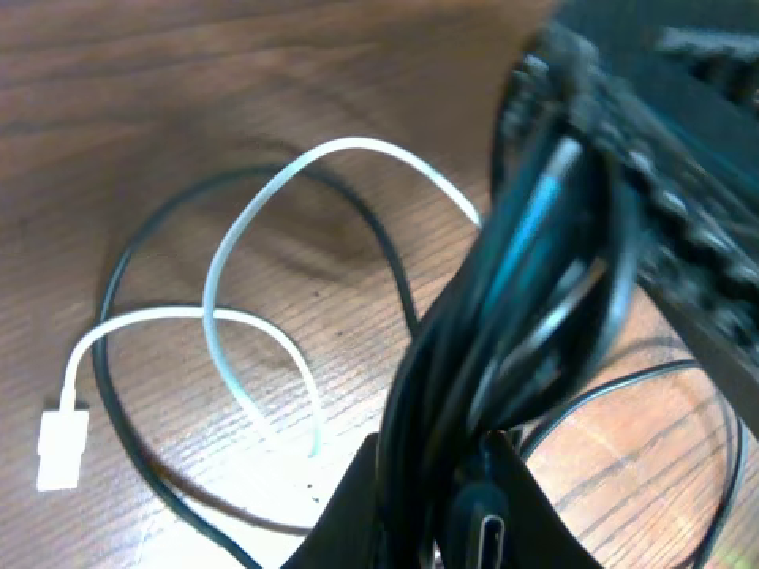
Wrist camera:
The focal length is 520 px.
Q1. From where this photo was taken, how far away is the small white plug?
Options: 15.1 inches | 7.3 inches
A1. 7.3 inches

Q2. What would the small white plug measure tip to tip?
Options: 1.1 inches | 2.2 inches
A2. 1.1 inches

